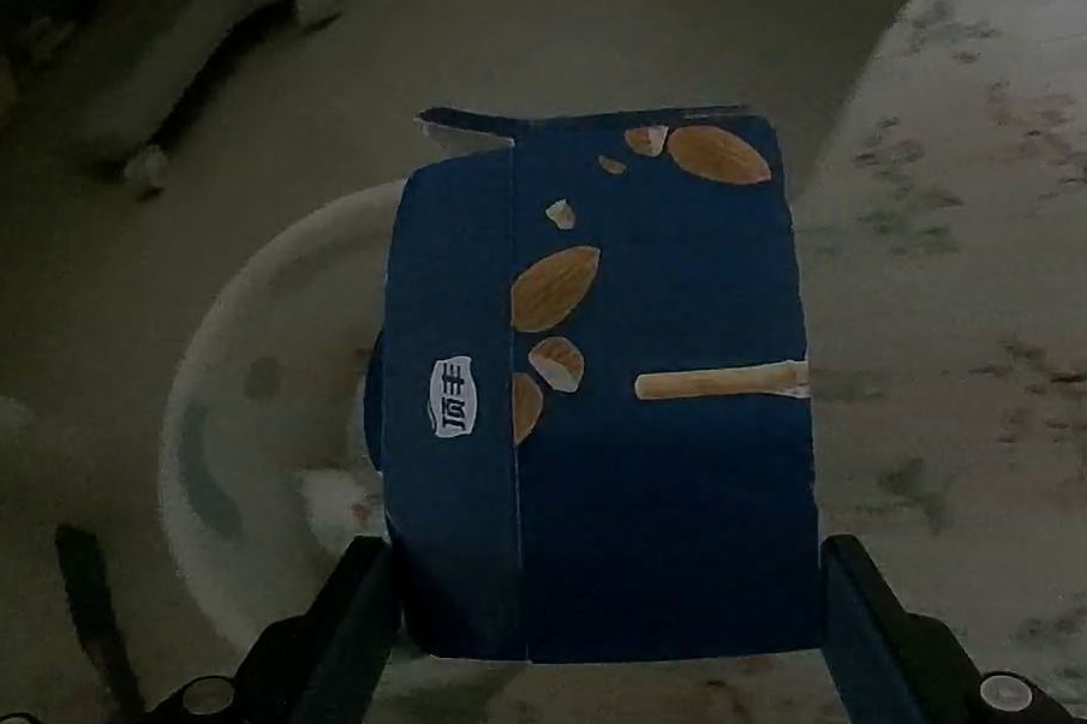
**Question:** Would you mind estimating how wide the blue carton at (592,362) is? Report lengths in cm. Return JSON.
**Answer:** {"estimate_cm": 7.1}

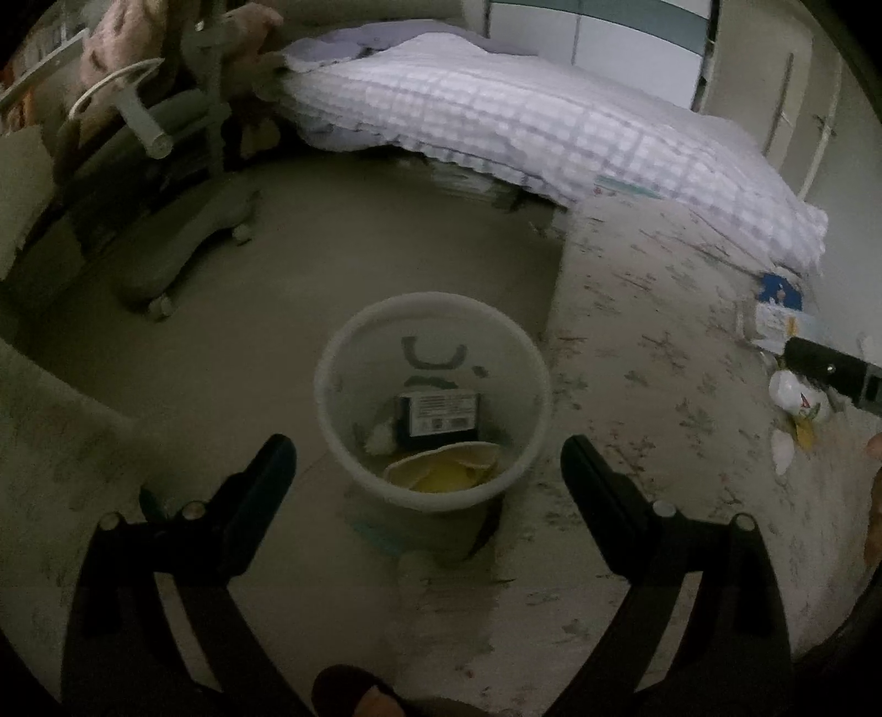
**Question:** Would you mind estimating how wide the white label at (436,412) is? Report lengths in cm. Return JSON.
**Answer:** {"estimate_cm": 4.3}

